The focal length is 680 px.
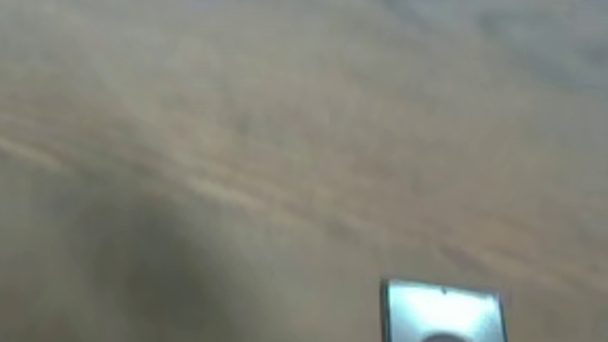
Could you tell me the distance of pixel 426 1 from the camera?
614 millimetres

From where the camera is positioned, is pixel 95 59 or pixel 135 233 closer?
pixel 135 233

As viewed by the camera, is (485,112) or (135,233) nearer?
(135,233)

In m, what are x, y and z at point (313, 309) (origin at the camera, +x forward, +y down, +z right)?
(0.406, 0.083, 0.005)

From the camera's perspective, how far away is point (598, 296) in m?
0.486

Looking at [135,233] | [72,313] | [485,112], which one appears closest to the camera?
[72,313]

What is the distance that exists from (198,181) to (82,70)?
113 millimetres

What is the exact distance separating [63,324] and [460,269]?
0.255 m

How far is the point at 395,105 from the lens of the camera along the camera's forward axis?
1.736 ft

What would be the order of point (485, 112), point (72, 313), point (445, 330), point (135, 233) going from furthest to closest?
point (485, 112) → point (445, 330) → point (135, 233) → point (72, 313)

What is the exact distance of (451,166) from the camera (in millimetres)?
512

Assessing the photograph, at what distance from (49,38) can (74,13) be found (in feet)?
0.106

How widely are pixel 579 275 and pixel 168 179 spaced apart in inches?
11.31

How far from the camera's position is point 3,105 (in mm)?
414

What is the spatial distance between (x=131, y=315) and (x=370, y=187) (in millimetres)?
190

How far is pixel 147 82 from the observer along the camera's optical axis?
18.25 inches

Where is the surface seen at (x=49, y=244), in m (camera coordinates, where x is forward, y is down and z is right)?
(0.372, 0.042, -0.146)

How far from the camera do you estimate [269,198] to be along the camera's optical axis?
1.451ft

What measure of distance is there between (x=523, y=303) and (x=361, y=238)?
0.372 feet

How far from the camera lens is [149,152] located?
43.2cm

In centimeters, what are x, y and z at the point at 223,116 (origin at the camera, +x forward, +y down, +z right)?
(46.8, -3.7, -5.6)

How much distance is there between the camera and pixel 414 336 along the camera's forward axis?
1.370 feet
